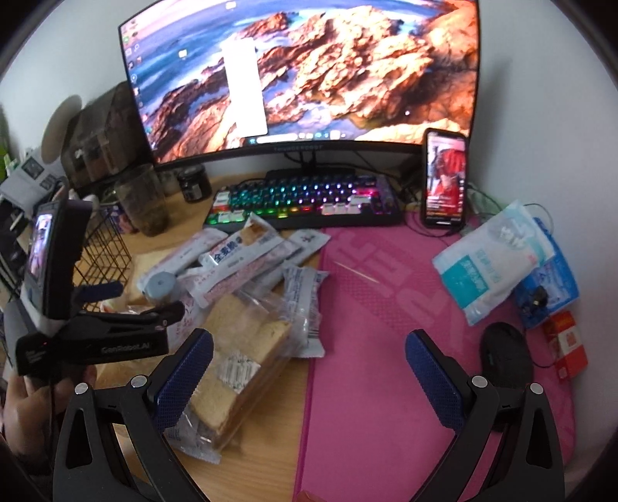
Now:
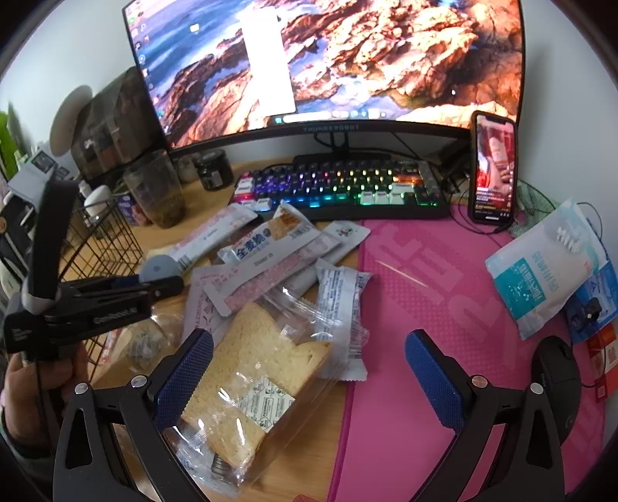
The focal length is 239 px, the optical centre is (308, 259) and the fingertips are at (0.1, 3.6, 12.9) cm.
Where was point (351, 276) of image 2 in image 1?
[310, 273]
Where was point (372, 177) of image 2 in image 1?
[334, 190]
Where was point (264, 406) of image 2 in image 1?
[236, 372]
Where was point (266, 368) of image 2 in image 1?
[238, 343]
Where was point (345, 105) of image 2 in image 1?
[310, 127]
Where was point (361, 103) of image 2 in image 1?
[324, 125]
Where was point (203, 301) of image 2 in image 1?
[185, 297]
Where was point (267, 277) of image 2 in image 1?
[239, 276]
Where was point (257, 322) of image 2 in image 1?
[230, 309]
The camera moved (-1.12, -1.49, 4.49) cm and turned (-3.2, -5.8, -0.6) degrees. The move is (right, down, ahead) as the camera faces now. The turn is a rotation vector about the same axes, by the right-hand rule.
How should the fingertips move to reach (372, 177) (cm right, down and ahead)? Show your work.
Same point in image 1: (334, 190)
Lens distortion: too large to triangulate
Depth by eye: about 30.8 cm
Right of the camera: about 8.9 cm
Down from the camera: about -11.4 cm
From the fingertips = (right, down, depth) - fingertips = (8.9, -11.4, 30.8) - (0.1, 3.6, 12.9) = (8.8, -15.0, 17.9) cm
Between the fingers? no
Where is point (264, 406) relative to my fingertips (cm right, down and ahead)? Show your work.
Same point in image 1: (236, 372)
Lens distortion: too large to triangulate
Depth by eye: about 13.1 cm
Right of the camera: about -2.9 cm
Down from the camera: about 9.5 cm
From the fingertips = (right, down, depth) - fingertips = (-2.9, 9.5, 13.1) - (0.1, 3.6, 12.9) = (-3.0, 5.9, 0.2) cm
Between the fingers? no
